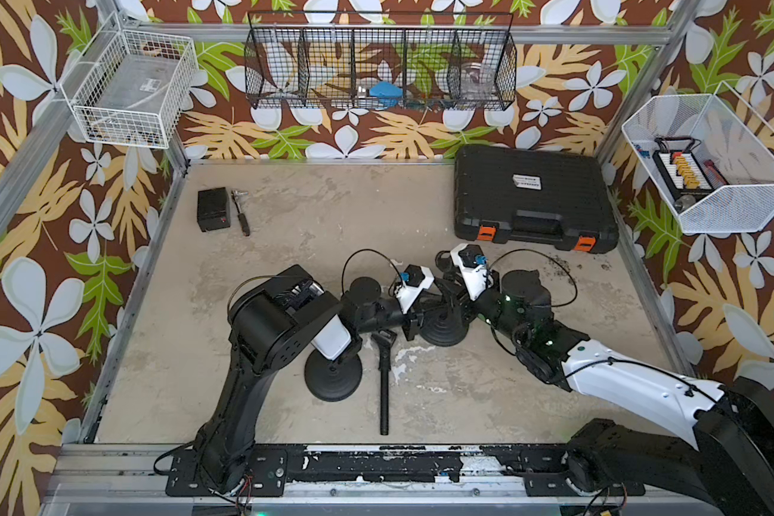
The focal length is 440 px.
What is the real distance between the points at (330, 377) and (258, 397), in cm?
26.3
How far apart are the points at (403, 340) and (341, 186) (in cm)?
45.4
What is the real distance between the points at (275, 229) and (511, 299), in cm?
63.5
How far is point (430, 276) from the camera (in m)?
0.81
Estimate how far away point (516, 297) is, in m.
0.64
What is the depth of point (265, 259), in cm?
103.3
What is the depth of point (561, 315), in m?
0.95
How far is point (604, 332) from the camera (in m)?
0.93
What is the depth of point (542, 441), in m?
0.80
